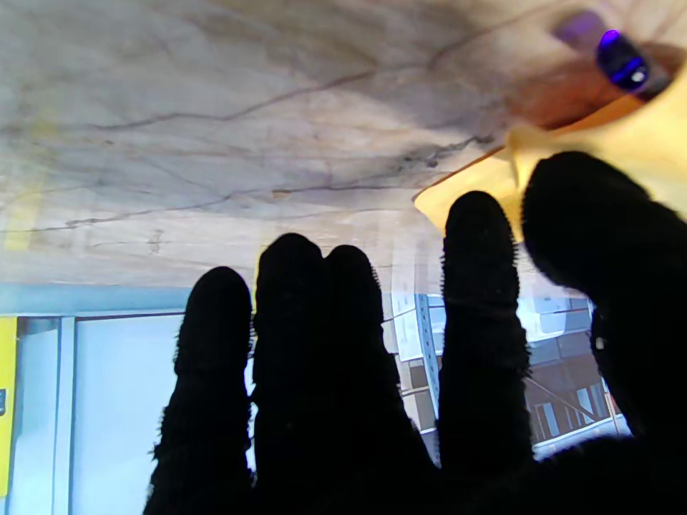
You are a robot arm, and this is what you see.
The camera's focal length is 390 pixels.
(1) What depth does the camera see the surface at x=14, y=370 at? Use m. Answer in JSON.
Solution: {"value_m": 0.343}
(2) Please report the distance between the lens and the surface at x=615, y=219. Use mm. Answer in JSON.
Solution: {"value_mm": 63}
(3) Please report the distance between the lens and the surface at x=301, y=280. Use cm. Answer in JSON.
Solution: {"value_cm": 10.4}
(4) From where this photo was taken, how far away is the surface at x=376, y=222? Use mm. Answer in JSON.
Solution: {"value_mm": 184}
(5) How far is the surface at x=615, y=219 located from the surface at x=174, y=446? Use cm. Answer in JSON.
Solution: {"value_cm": 10.7}
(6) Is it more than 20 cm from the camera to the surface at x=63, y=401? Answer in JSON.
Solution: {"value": true}
